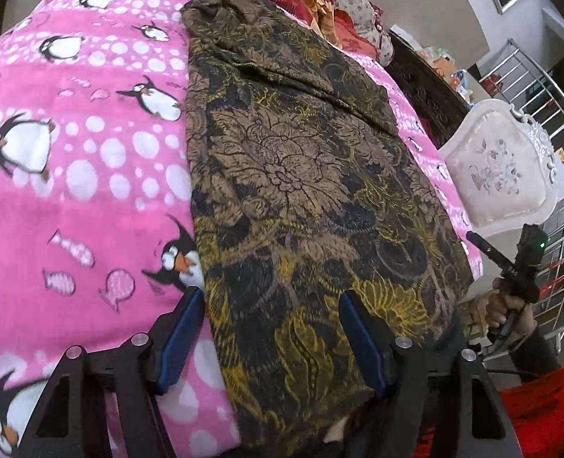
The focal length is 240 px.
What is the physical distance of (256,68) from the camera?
0.232 m

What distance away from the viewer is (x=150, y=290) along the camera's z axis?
0.343 feet

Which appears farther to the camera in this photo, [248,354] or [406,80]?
[406,80]

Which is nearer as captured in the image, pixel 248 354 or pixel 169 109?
pixel 248 354

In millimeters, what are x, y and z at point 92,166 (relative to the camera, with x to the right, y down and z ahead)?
(-110, -38, 107)

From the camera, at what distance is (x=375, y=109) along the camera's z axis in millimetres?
415

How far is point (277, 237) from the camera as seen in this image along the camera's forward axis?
164 millimetres

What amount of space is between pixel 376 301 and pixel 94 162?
22.0 centimetres

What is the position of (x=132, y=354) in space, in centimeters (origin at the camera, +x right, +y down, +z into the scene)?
(-5.0, 4.2, 6.2)

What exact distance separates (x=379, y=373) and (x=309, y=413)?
73mm

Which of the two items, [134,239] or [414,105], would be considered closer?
[134,239]

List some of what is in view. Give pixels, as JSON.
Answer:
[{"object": "white headboard", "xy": [503, 166]}, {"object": "pink penguin blanket", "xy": [57, 174]}, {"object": "metal rack", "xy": [542, 107]}]

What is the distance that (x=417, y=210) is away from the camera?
0.314 meters

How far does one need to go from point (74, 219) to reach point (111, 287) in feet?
0.136

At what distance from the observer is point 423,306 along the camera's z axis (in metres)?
0.193

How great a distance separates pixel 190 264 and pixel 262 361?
0.215 feet

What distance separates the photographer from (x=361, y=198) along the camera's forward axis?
0.788 ft

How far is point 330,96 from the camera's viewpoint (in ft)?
1.044
